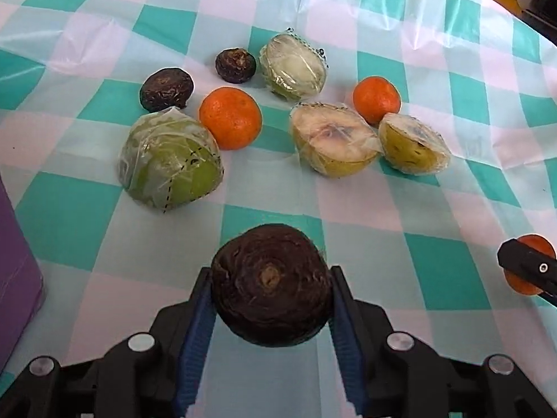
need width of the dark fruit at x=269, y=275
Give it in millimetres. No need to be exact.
38

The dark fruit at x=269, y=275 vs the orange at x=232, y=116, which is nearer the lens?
dark fruit

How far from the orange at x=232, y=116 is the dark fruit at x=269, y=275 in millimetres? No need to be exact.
124

